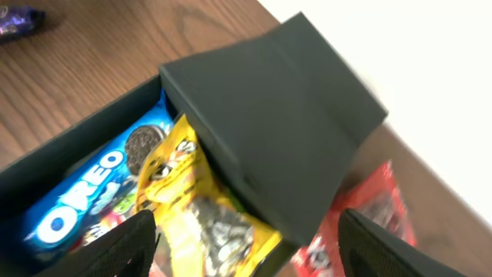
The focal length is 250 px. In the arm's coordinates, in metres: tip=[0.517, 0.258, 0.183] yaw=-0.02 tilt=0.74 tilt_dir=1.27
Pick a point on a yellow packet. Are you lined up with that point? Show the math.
Yellow packet: at (221, 241)
Going straight down, the gripper lands at: (207, 217)
Offset right in the picture ~ 0.012 m
Offset up in the picture ~ -0.021 m
Picture right, in the arm's axes = (cos(yaw), sin(yaw)) = (cos(-0.02), sin(-0.02)) = (1.000, -0.020)
Picture up, in the arm's axes = (-sin(yaw), cos(yaw)) = (0.020, 1.000)
Move = offset right * picture right + offset up * picture up = 0.012 * (1.000, -0.020) + (-0.021) * (0.020, 1.000) = (0.012, -0.021) m
New position = tip + move = (0.517, 0.258) + (0.012, -0.021) = (0.529, 0.237) m
Length of the move = sqrt(0.012**2 + (-0.021)**2) = 0.024 m
Lined up (within 0.02 m)? 0.024 >= 0.02, so no
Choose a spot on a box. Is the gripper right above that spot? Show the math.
Box: at (279, 107)
Going straight down, the gripper lands at: (207, 217)
Offset right in the picture ~ 0.081 m
Offset up in the picture ~ 0.122 m
Picture right, in the arm's axes = (cos(yaw), sin(yaw)) = (cos(-0.02), sin(-0.02)) = (1.000, -0.020)
Picture up, in the arm's axes = (-sin(yaw), cos(yaw)) = (0.020, 1.000)
Move = offset right * picture right + offset up * picture up = 0.081 * (1.000, -0.020) + 0.122 * (0.020, 1.000) = (0.083, 0.120) m
New position = tip + move = (0.517, 0.258) + (0.083, 0.120) = (0.600, 0.378) m
Length of the move = sqrt(0.083**2 + 0.120**2) = 0.146 m
Lined up (within 0.02 m)? 0.146 >= 0.02, so no
